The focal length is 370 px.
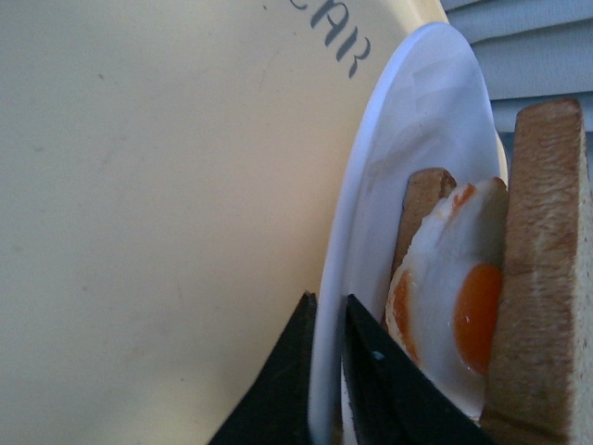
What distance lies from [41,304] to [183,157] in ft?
0.170

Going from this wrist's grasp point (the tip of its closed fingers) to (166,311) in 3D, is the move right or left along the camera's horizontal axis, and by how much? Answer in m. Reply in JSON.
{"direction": "left", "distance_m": 0.045}

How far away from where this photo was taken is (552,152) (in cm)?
11.2

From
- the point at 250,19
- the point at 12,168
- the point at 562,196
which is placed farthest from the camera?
the point at 250,19

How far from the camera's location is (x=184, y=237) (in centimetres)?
10.7

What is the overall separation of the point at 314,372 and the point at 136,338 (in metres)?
0.049

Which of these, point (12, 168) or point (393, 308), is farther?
point (393, 308)

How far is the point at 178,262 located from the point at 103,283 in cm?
2.1

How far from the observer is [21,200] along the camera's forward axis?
0.257 ft

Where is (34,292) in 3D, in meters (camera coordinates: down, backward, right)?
(0.014, -0.079, -0.057)

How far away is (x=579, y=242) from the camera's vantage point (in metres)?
0.096

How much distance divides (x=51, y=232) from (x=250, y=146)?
0.066 m

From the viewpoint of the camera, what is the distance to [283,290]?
135 millimetres

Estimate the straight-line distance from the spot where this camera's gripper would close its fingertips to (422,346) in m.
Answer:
0.037

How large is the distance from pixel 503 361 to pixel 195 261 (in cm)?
9.0

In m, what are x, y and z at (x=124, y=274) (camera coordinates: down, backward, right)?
(0.012, -0.094, -0.044)

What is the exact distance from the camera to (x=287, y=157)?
5.47 inches

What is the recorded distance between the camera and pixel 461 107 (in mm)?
162

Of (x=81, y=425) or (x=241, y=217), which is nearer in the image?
(x=81, y=425)

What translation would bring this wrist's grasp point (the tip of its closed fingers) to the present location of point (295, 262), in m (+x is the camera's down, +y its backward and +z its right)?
(-0.008, -0.038, -0.009)

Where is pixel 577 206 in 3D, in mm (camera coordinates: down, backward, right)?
(-6, -100, 77)

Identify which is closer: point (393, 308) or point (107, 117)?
point (107, 117)

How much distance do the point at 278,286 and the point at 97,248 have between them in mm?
63

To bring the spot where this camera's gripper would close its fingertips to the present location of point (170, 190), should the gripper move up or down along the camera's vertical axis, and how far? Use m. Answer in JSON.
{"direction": "up", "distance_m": 0.032}

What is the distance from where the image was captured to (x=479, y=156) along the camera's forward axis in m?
0.186

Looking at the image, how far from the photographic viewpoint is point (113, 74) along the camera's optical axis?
0.308 feet

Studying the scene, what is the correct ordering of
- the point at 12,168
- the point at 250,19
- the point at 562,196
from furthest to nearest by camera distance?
1. the point at 250,19
2. the point at 562,196
3. the point at 12,168
